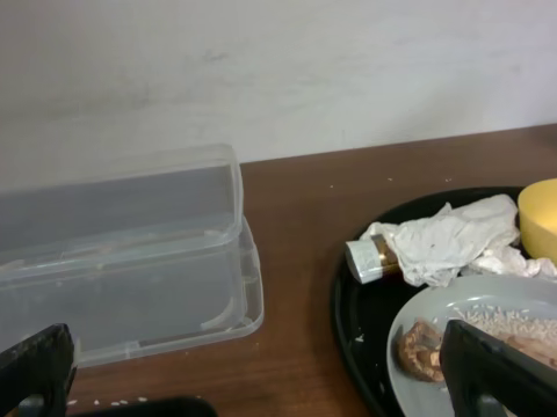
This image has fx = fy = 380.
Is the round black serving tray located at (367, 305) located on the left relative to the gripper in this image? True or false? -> False.
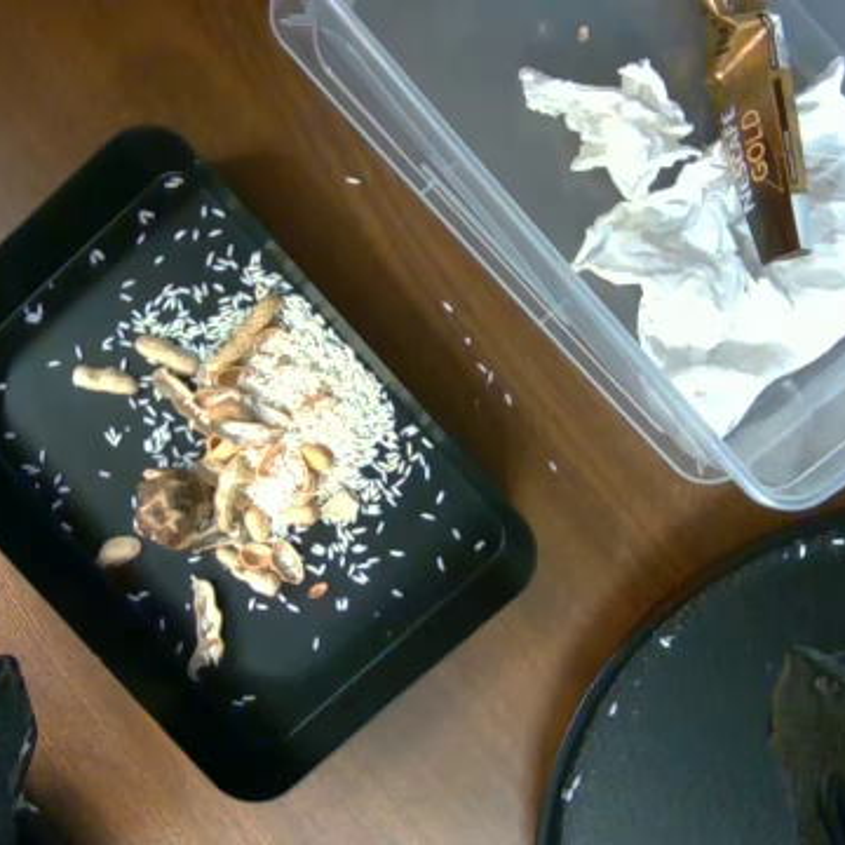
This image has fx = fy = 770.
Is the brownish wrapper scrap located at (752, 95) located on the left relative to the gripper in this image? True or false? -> False.
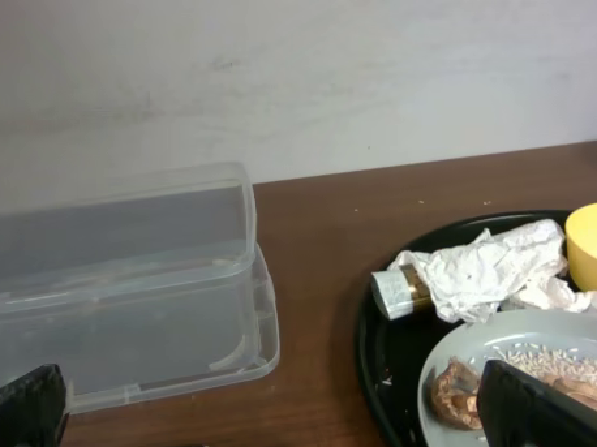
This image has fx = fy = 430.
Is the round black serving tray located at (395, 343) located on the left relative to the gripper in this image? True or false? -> False.
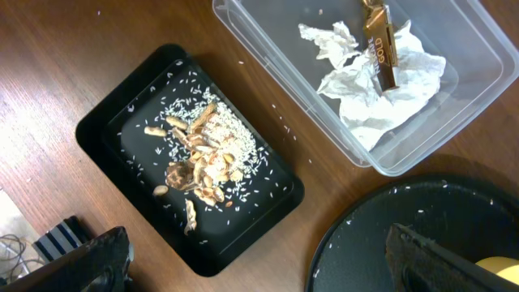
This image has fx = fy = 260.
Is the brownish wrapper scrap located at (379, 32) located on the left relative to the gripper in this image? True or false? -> False.
